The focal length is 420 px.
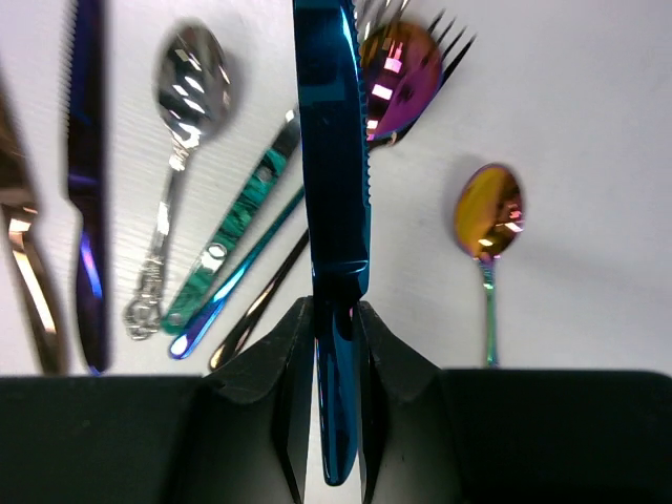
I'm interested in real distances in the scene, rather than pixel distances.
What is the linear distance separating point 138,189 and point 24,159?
57 mm

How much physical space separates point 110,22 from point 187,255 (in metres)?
0.11

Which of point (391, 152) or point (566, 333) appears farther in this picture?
point (566, 333)

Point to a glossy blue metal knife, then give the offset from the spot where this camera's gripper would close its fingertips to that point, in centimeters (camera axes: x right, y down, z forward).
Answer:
(334, 158), offset (0.1, -4.7, -3.3)

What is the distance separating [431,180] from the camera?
20.3 centimetres

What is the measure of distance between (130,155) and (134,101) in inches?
1.02

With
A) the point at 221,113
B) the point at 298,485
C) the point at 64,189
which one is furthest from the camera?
the point at 64,189

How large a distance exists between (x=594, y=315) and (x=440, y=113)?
0.453ft

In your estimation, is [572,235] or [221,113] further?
[572,235]

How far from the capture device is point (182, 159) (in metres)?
0.20

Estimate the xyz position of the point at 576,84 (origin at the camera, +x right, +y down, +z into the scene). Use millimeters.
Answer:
(113, -77, 189)

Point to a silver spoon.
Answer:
[191,88]

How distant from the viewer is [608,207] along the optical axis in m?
0.20

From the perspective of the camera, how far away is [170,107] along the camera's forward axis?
0.595ft

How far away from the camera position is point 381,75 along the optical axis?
16.9 centimetres

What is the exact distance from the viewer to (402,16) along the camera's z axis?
0.18 m

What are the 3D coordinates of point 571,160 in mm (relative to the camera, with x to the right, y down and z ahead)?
(116, -44, 199)

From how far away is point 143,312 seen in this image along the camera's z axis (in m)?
0.23

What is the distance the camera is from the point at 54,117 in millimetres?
196
